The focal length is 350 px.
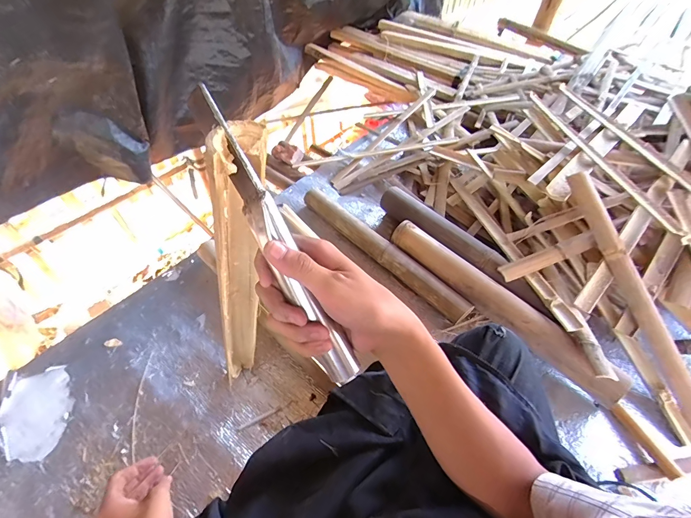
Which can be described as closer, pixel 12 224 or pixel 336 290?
pixel 336 290

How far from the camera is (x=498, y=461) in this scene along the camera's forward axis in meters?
0.353

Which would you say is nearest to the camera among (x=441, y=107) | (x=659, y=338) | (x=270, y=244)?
(x=270, y=244)

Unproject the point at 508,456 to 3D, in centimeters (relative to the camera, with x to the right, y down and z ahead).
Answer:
(17.1, 20.6, 36.3)

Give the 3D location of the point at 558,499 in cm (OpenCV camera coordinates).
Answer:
(20.2, 22.9, 33.0)

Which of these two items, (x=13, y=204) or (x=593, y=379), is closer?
(x=593, y=379)

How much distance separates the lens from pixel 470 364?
19.63 inches

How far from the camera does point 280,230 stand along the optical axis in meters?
0.288

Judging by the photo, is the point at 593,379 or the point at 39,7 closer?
the point at 593,379

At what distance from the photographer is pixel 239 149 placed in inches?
10.71

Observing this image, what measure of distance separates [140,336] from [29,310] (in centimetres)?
84.4

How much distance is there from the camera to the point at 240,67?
3.657 feet

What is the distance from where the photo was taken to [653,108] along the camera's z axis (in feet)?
3.339

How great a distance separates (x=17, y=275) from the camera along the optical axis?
45.18 inches

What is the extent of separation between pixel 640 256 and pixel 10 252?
1.679 m

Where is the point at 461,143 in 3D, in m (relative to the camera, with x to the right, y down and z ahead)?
(0.345, -0.345, 1.036)

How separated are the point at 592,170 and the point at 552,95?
1.571ft

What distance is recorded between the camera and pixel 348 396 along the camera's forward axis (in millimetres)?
532

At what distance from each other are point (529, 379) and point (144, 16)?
1.185 meters

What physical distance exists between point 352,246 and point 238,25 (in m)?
0.748

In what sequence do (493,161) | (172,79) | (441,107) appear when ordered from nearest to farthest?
(493,161)
(172,79)
(441,107)

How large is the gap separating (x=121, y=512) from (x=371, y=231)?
657 millimetres

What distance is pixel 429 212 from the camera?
2.802 ft
